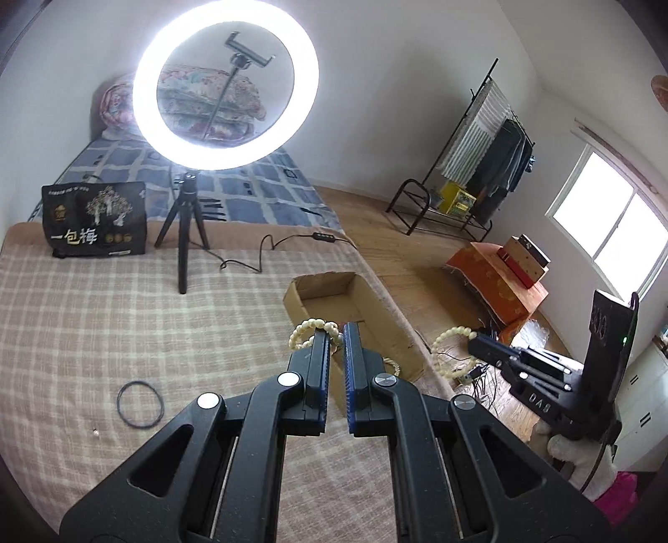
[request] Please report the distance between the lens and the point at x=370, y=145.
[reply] Approximately 188.6 centimetres.
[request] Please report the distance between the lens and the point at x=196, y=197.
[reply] Approximately 37.7 centimetres.
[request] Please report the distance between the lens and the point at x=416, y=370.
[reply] Approximately 44.0 centimetres.
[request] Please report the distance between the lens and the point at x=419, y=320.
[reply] Approximately 121.3 centimetres.
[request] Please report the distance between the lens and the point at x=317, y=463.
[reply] Approximately 28.3 centimetres.
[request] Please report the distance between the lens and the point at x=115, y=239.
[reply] Approximately 34.7 centimetres.
